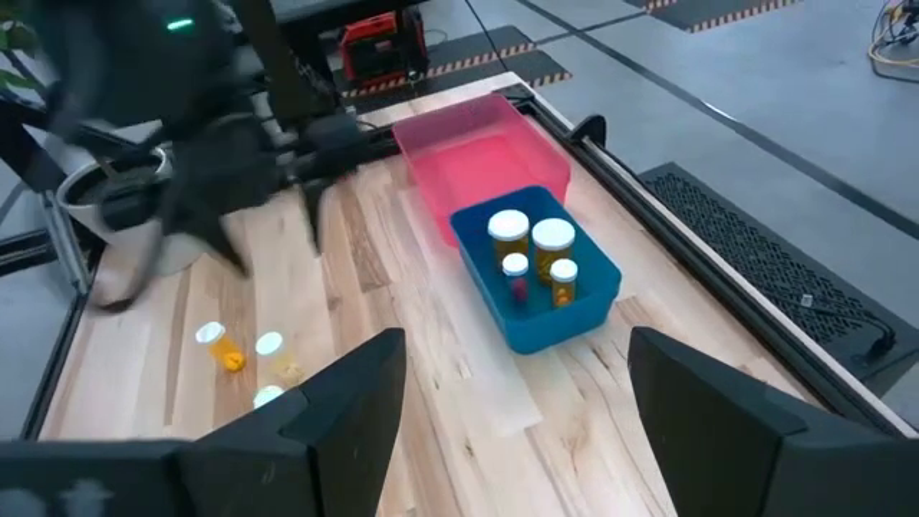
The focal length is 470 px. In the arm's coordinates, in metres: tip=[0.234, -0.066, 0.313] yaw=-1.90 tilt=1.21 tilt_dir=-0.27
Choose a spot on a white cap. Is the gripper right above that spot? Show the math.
White cap: pixel (553, 230)
Going straight down, the gripper lands: below the picture
Error right in the picture ≈ 0.052 m
Error up in the picture ≈ 0.337 m
Picture right, in the arm's axes = (cos(yaw), sin(yaw)) = (cos(-1.90), sin(-1.90)) = (-0.323, -0.946)
Picture up, in the arm's axes = (-sin(yaw), cos(yaw)) = (0.946, -0.323)
Move = error right × picture right + error up × picture up = 0.052 × (-0.323, -0.946) + 0.337 × (0.946, -0.323) = (0.302, -0.158) m
New position = tip + move = (0.234, -0.066) + (0.302, -0.158) = (0.536, -0.224) m
Distance to move = √(0.302² + (-0.158)²) = 0.341 m
Lined up (within 0.02 m)? 0.341 ≥ 0.02, so no
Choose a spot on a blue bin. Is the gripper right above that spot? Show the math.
Blue bin: pixel (537, 325)
Going straight down, the gripper lands: below the picture
Error right in the picture ≈ 0.022 m
Error up in the picture ≈ 0.227 m
Picture right, in the arm's axes = (cos(yaw), sin(yaw)) = (cos(-1.90), sin(-1.90)) = (-0.323, -0.946)
Picture up, in the arm's axes = (-sin(yaw), cos(yaw)) = (0.946, -0.323)
Move = error right × picture right + error up × picture up = 0.022 × (-0.323, -0.946) + 0.227 × (0.946, -0.323) = (0.208, -0.094) m
New position = tip + move = (0.234, -0.066) + (0.208, -0.094) = (0.442, -0.160) m
Distance to move = √(0.208² + (-0.094)²) = 0.228 m
Lined up (within 0.02 m)? 0.228 ≥ 0.02, so no
